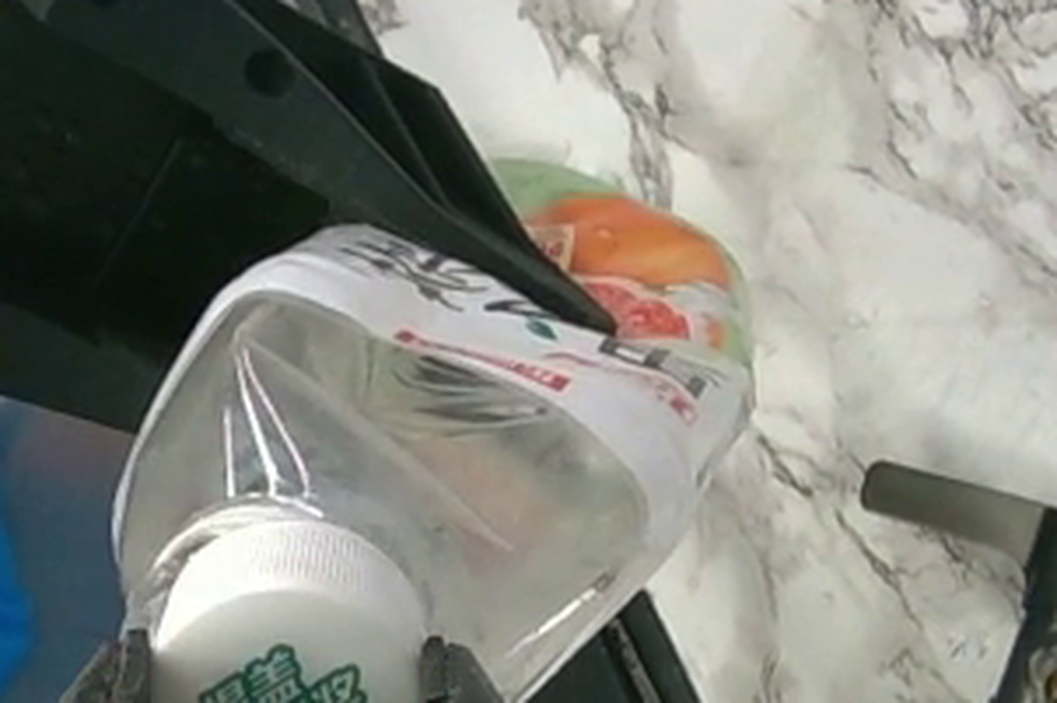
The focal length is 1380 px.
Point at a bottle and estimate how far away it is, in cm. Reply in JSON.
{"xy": [386, 459], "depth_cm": 19.7}
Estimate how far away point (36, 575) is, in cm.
86.7
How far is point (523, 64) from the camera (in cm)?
59.2
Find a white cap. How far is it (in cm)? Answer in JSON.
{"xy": [292, 627], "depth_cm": 14.4}
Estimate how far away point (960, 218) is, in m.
0.420
